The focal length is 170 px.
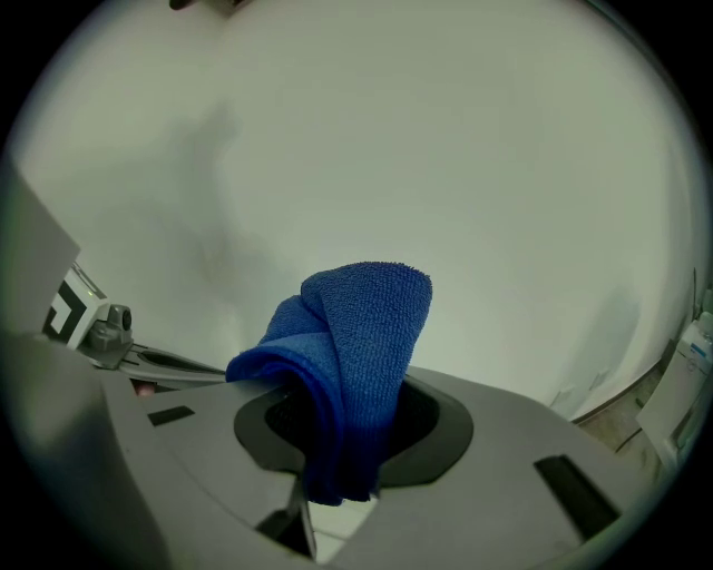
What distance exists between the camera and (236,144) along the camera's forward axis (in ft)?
1.045

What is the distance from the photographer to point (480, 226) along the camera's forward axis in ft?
0.892

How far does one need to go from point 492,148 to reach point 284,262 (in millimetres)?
497

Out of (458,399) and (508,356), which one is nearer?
(458,399)

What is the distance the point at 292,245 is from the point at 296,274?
65 mm

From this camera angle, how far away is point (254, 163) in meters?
0.328

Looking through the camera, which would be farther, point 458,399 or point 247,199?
point 247,199

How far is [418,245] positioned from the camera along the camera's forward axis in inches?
12.26

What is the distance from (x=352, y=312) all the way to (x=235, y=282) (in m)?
0.453

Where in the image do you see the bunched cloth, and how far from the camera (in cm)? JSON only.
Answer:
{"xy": [360, 333], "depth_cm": 7.4}

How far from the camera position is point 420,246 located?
1.020 ft

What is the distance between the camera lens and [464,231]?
0.927 feet

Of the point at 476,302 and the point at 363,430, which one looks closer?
the point at 363,430

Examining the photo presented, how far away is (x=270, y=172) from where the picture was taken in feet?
1.077

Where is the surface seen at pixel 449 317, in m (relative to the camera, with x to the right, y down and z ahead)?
(0.198, 0.078, 0.333)

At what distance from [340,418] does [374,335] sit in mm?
48

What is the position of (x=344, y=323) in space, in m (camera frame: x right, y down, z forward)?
(-0.006, 0.020, 0.078)

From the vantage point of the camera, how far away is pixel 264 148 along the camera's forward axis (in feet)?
1.045
